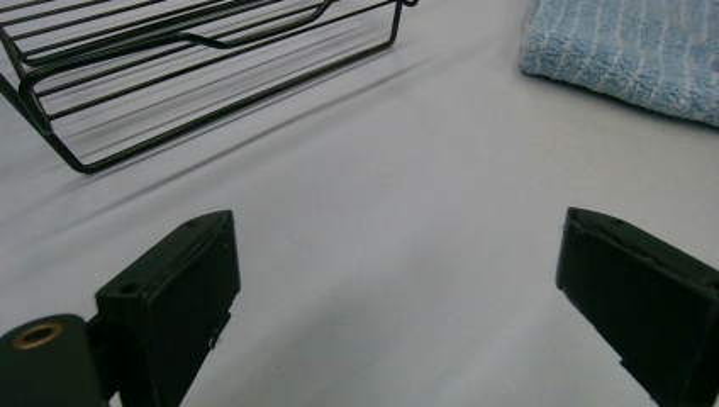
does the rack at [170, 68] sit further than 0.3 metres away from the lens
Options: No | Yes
No
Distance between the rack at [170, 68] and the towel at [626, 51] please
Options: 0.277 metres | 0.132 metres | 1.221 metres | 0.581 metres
0.277 metres
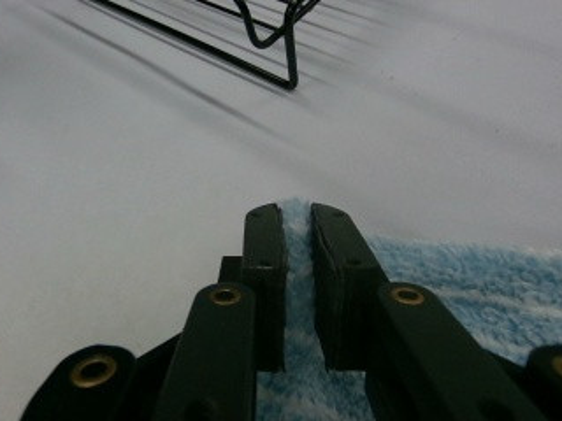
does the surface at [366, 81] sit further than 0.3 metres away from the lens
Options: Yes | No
No
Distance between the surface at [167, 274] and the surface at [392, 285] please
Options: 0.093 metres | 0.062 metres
0.093 metres
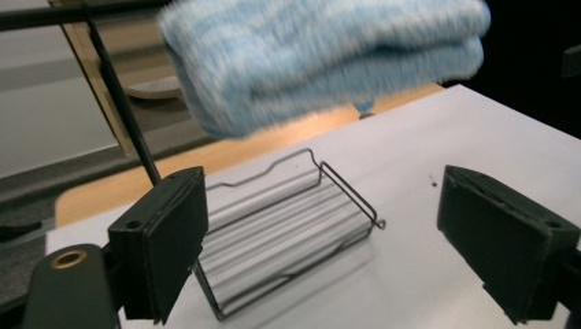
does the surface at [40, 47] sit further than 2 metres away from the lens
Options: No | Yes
No
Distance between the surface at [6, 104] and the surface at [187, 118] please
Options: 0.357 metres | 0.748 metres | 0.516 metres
0.748 metres
